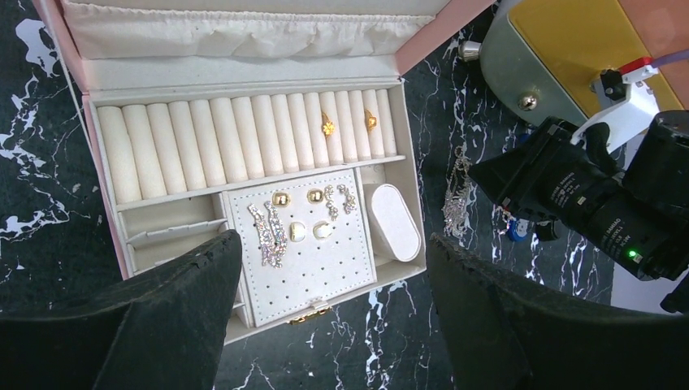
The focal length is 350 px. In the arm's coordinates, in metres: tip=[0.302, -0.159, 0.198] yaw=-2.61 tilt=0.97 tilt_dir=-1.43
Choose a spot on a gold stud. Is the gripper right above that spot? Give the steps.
Gold stud: pixel (280, 197)
Going straight down, the gripper lands at: (259, 222)
Error right in the image ≈ 0.016 m
Error up in the image ≈ 0.017 m
Image right, in the arm's axes = (cos(yaw), sin(yaw)) = (cos(-2.61), sin(-2.61)) = (-0.862, -0.507)
Image up, in the arm's axes = (-sin(yaw), cos(yaw)) = (0.507, -0.862)
Move = error right * image right + error up * image up = 0.016 * (-0.862, -0.507) + 0.017 * (0.507, -0.862) = (-0.005, -0.023) m
Target = tip + move = (0.302, -0.159) + (-0.005, -0.023) = (0.297, -0.182) m
Distance to move = sqrt((-0.005)^2 + (-0.023)^2) = 0.024 m
Lined up (within 0.02 m)? 0.024 >= 0.02, so no
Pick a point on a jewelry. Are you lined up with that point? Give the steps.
Jewelry: pixel (350, 203)
Going straight down, the gripper lands at: (259, 222)
Error right in the image ≈ 0.074 m
Error up in the image ≈ 0.012 m
Image right, in the arm's axes = (cos(yaw), sin(yaw)) = (cos(-2.61), sin(-2.61)) = (-0.862, -0.507)
Image up, in the arm's axes = (-sin(yaw), cos(yaw)) = (0.507, -0.862)
Move = error right * image right + error up * image up = 0.074 * (-0.862, -0.507) + 0.012 * (0.507, -0.862) = (-0.058, -0.048) m
Target = tip + move = (0.302, -0.159) + (-0.058, -0.048) = (0.244, -0.207) m
Distance to move = sqrt((-0.058)^2 + (-0.048)^2) = 0.075 m
Lined up (within 0.02 m)? 0.075 >= 0.02, so no
